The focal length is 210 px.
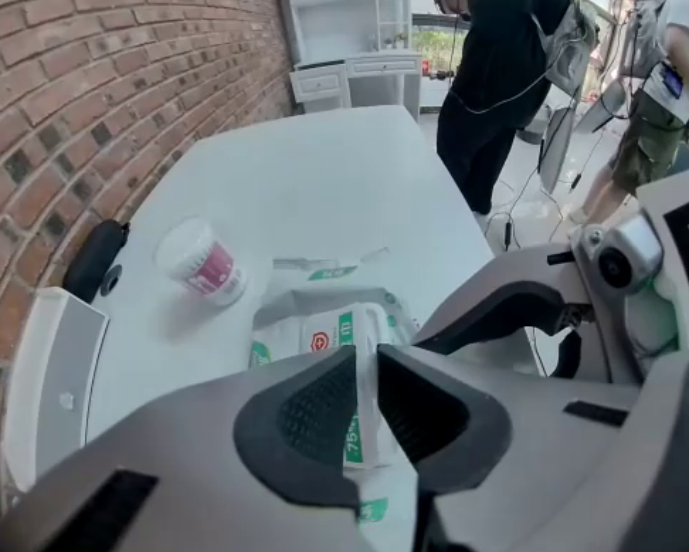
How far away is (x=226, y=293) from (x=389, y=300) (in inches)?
5.71

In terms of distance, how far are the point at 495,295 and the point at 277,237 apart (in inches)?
8.69

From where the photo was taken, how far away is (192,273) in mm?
151

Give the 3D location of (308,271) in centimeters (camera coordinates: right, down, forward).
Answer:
(-2.8, -0.3, 16.4)

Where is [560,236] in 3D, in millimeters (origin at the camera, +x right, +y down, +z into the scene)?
(1529, -228, 1071)

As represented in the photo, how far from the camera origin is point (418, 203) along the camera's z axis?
0.239 m

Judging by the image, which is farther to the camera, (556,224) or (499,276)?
(556,224)

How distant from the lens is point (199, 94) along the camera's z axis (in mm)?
485

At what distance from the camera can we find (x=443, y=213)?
0.740 ft

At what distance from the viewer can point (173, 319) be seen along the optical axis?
0.666ft

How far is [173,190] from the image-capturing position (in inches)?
13.94

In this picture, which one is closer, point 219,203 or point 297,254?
point 297,254

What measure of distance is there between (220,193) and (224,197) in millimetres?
21

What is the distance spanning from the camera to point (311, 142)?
36.1cm

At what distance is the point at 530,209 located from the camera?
1.213 meters

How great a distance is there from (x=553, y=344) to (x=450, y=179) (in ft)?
3.844

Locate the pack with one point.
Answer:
(325, 334)

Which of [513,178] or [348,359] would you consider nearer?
[348,359]
